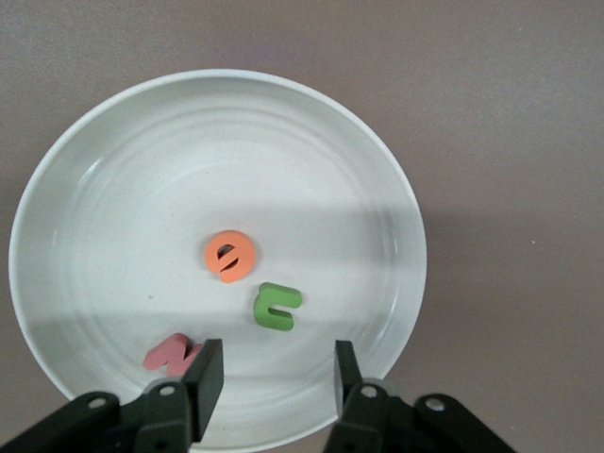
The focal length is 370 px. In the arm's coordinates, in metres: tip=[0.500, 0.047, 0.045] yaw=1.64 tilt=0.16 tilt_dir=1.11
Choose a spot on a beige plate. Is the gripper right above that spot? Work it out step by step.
Beige plate: at (113, 189)
Spot straight below the gripper: (273, 319)
Error right in the image: about -0.077 m
Error up in the image: about 0.076 m
Image right, in the arm's axes = (cos(yaw), sin(yaw)) = (cos(1.64), sin(1.64)) = (-0.069, 0.998)
Image up, in the arm's axes = (-sin(yaw), cos(yaw)) = (-0.998, -0.069)
Move = error right * image right + error up * image up = -0.077 * (-0.069, 0.998) + 0.076 * (-0.998, -0.069) = (-0.071, -0.082) m
New position = tip + move = (0.500, 0.047) + (-0.071, -0.082) = (0.429, -0.035) m
Distance to move = sqrt((-0.071)^2 + (-0.082)^2) = 0.108 m
Lined up (within 0.02 m)? 0.108 >= 0.02, so no
